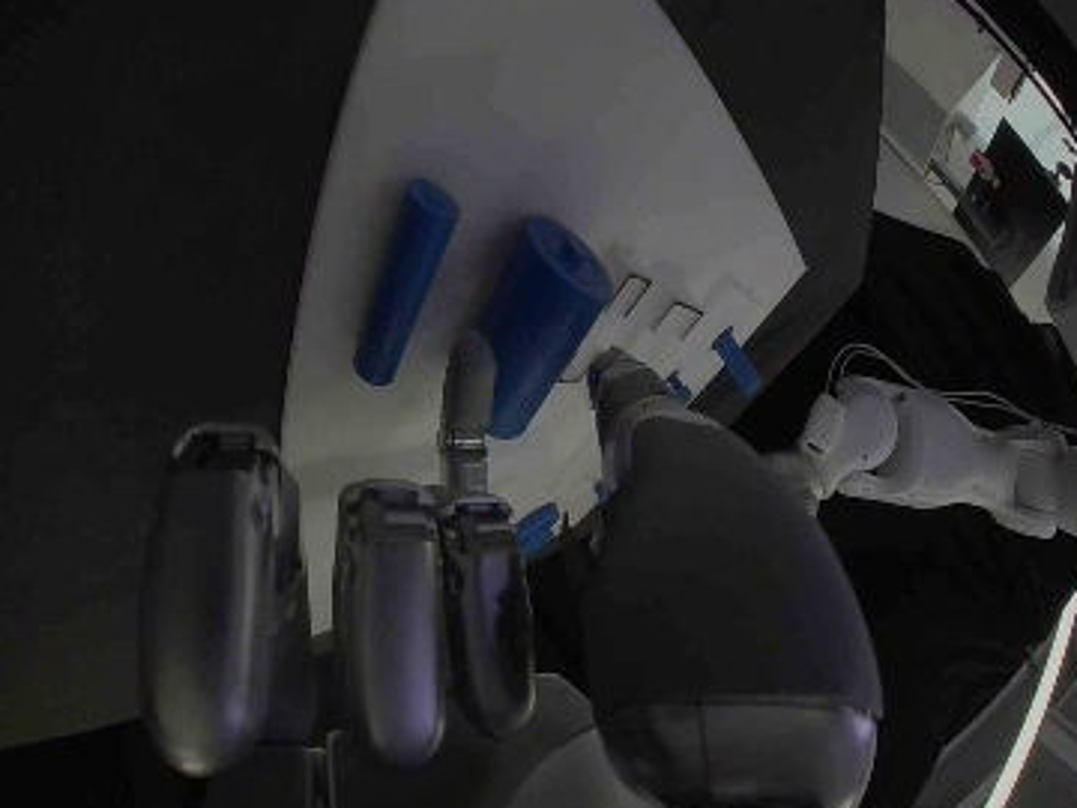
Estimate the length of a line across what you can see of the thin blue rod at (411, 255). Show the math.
Physical size ≈ 4.9 cm
Edges: (365, 382), (438, 186)
Apparent size = √((438 - 365)² + (382 - 186)²) = 209 px
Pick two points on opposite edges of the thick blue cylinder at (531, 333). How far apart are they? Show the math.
Physical size ≈ 2.9 cm
Edges: (487, 305), (570, 358)
Apparent size = √((570 - 487)² + (358 - 305)²) = 98 px
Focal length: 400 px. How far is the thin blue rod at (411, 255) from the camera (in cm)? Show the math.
Depth = focal length · physical size / apparent size = 400 · 4.9 / 209 = 9.4 cm
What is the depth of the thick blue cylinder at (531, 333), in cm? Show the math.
Depth = focal length · physical size / apparent size = 400 · 2.9 / 98 = 11.8 cm
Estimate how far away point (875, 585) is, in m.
0.854
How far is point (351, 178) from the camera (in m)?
0.082
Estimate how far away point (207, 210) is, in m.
0.069
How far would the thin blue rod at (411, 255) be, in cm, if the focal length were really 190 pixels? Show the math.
Depth = focal length · physical size / apparent size = 190 · 4.9 / 209 = 4.5 cm
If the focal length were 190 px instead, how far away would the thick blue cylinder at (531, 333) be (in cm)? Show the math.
Depth = focal length · physical size / apparent size = 190 · 2.9 / 98 = 5.6 cm
